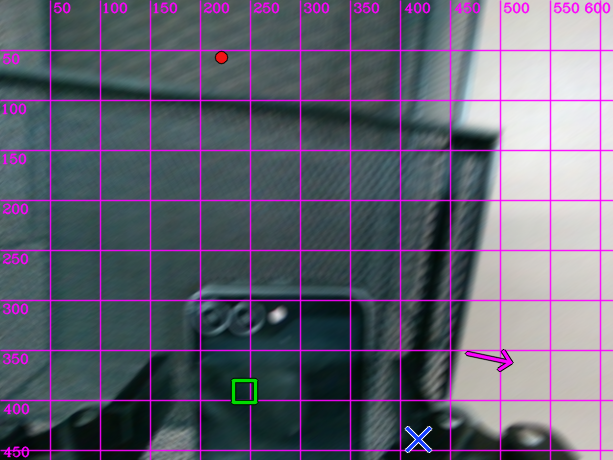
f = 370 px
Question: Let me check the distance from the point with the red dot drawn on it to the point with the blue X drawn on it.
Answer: Roughly 252 millimetres.

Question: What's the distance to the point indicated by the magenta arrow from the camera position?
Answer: Estimated at 309 millimetres.

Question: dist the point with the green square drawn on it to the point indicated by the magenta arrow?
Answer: I get 259 millimetres.

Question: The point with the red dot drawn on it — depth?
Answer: The point with the red dot drawn on it sits about 254 millimetres away.

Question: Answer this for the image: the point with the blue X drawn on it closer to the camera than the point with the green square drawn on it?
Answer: Yes

